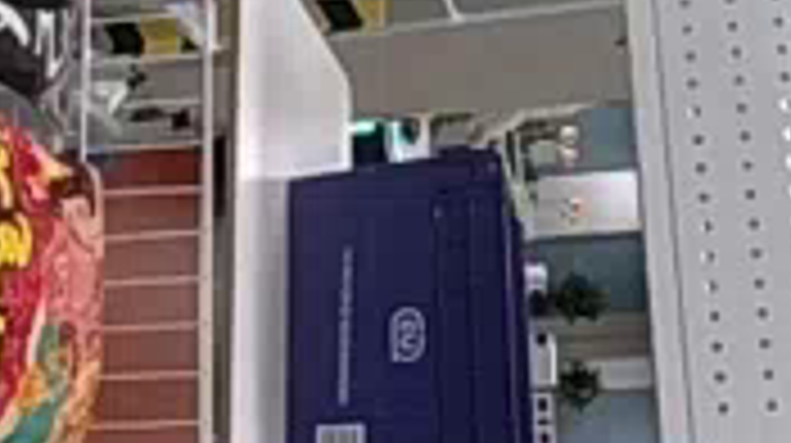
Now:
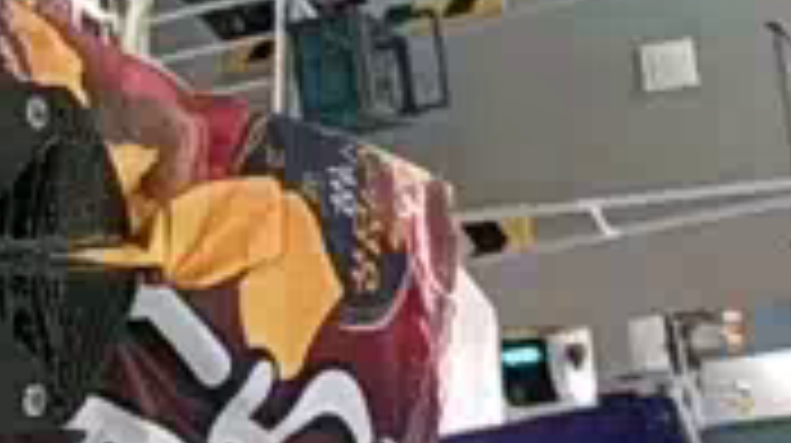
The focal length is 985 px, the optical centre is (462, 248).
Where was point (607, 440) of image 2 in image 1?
[442, 186]
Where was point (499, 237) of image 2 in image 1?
[354, 16]
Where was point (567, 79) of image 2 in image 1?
out of view
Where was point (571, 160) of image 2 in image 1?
out of view
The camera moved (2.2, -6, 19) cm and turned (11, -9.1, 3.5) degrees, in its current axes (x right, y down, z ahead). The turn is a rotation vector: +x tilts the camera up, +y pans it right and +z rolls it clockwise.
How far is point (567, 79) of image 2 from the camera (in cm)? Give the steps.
Same point in image 1: out of view, so can't triangulate
Depth by eye: about 237.5 cm
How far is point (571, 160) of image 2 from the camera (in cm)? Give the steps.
Same point in image 1: out of view, so can't triangulate
Depth by eye: about 230.3 cm
